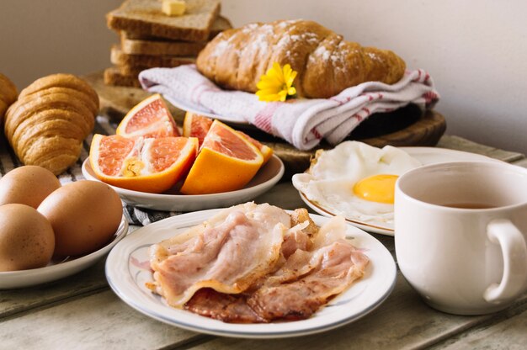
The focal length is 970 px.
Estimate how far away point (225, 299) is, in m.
0.578
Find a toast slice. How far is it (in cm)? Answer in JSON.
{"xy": [167, 44], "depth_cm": 107.0}
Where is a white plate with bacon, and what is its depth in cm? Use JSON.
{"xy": [260, 255], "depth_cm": 60.0}
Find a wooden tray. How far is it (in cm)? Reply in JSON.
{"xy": [284, 150], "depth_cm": 81.2}
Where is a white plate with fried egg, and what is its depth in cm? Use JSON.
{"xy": [366, 180], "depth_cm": 72.6}
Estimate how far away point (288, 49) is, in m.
0.872
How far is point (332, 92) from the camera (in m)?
0.860
